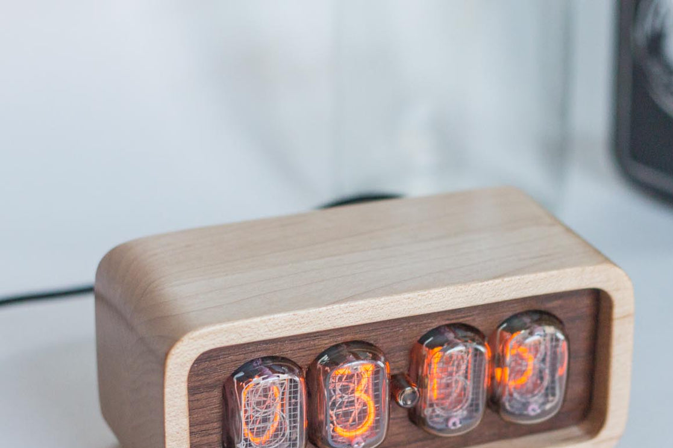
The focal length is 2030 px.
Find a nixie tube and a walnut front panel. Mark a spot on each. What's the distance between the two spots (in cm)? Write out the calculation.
Nixie tube: at (529, 367), depth ≈ 54.6 cm
Walnut front panel: at (400, 426), depth ≈ 54.3 cm
Difference in the image plane ≈ 3.8 cm
Depth difference = 54.6 − 54.3 = 0.3 cm
Distance = √(difference in the image plane² + depth difference²) = √(3.8² + 0.3²) = 3.8 cm
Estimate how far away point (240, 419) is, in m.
0.516
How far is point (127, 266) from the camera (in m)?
0.531
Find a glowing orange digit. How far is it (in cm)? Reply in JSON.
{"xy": [359, 397], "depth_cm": 52.8}
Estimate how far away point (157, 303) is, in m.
0.511
